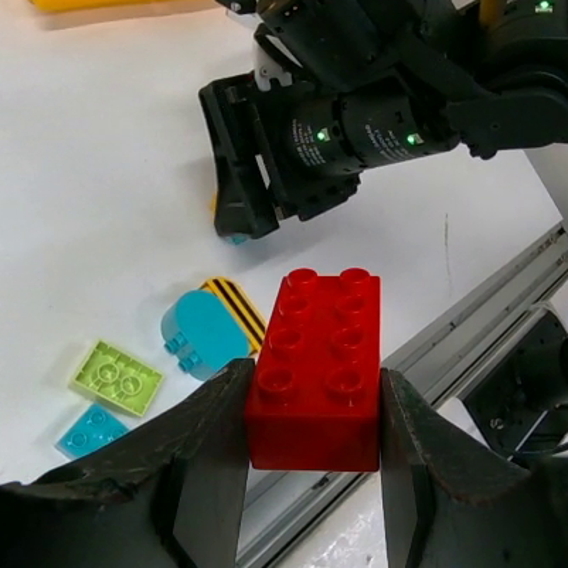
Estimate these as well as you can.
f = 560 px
Operator: teleop here, will the red two-by-three brick near (316, 350) fit between the pads at 2 cm open? (Y/N)
Robot: N.
